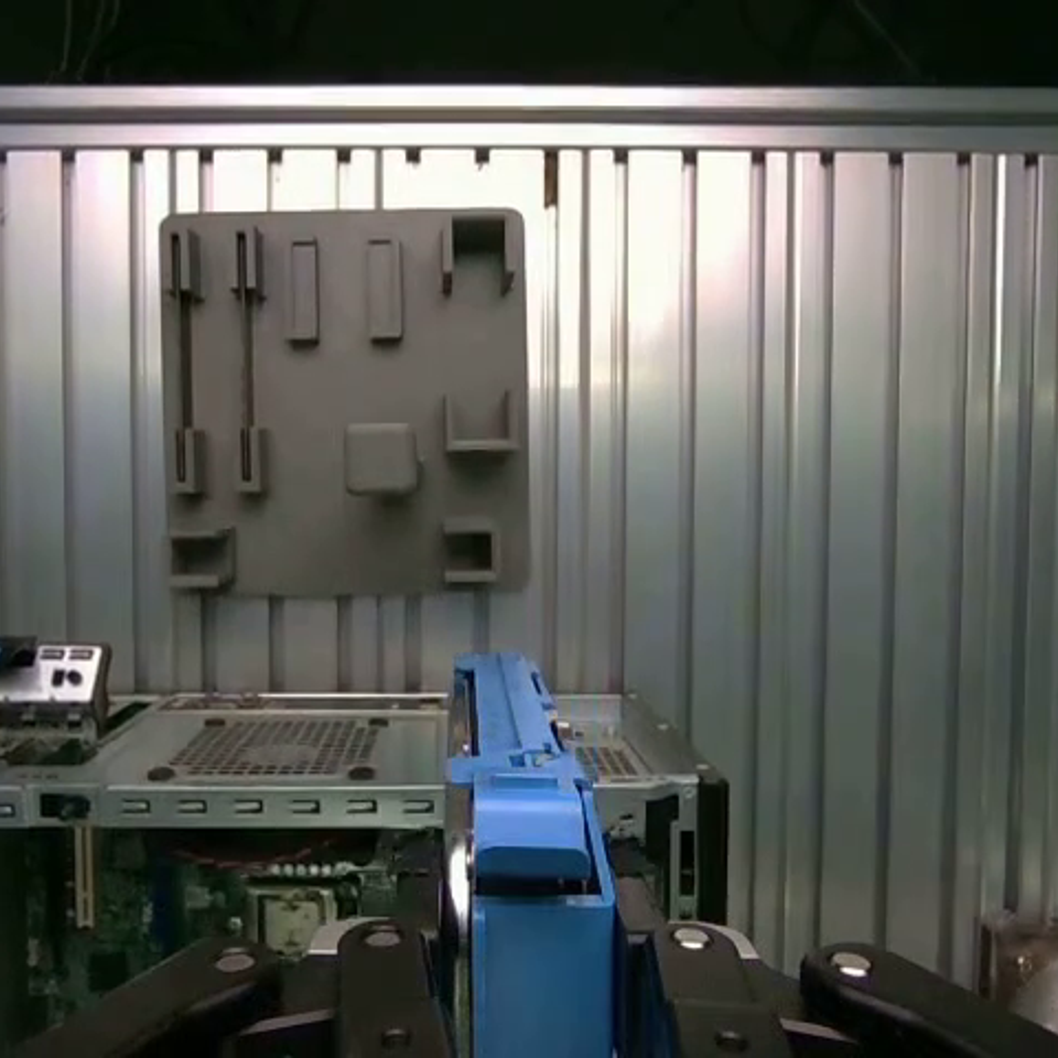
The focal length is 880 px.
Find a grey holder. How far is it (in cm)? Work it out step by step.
Location: (347, 347)
Opposite edges: (342, 211), (349, 593)
Size in pixels = sqrt((349 - 342)^2 + (593 - 211)^2) = 382 px
True size: about 21.5 cm
Depth = focal length * true size / size in pixels = 880 * 21.5 / 382 = 49.5 cm
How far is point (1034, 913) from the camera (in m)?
0.513
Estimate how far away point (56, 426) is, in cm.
50.2
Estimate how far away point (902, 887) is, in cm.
51.2
